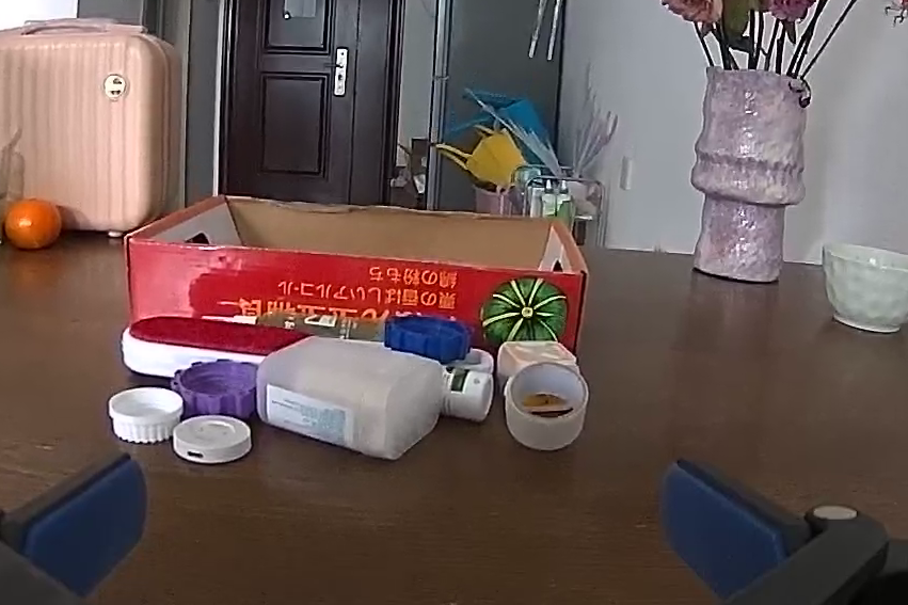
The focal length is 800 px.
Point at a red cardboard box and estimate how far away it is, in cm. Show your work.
Position in the image: (229, 257)
Endpoints: (127, 253), (585, 284)
Size in pixels = √((585 − 127)² + (284 − 253)²) = 459 px
True size ≈ 32.6 cm
Depth = focal length × true size / size in pixels = 800 × 32.6 / 459 = 56.8 cm
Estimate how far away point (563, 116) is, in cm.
323.0
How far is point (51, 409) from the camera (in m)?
0.430
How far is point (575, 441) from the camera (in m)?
0.437
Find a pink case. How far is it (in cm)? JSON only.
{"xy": [86, 93], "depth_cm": 84.0}
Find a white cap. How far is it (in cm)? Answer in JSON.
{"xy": [146, 411], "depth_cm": 40.5}
